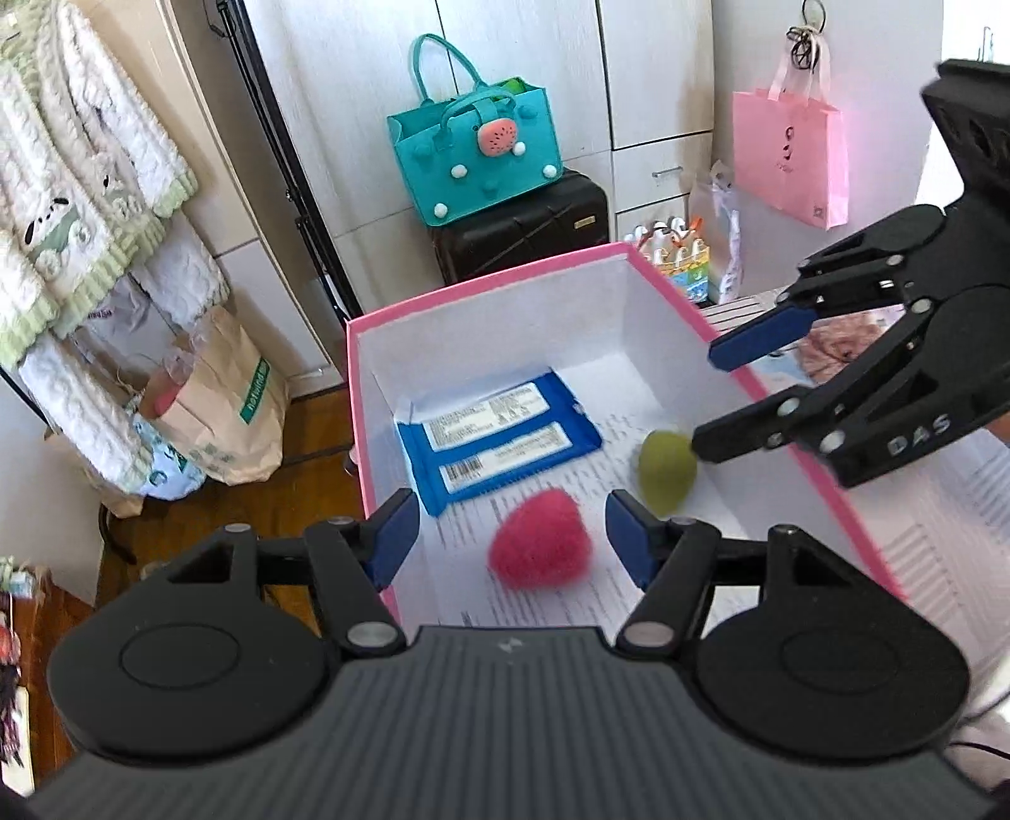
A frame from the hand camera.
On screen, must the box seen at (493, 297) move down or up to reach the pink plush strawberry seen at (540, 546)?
Down.
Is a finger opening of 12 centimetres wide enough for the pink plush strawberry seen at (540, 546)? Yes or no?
Yes.
